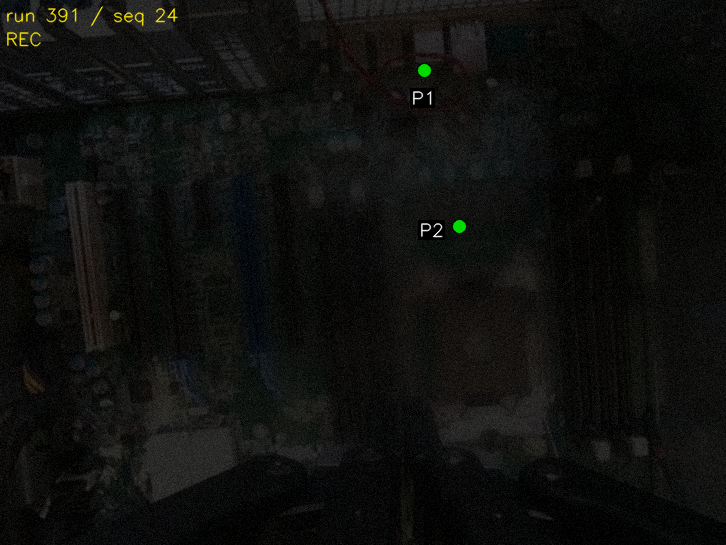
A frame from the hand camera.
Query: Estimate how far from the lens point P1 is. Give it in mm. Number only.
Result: 282
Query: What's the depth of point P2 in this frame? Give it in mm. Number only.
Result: 295
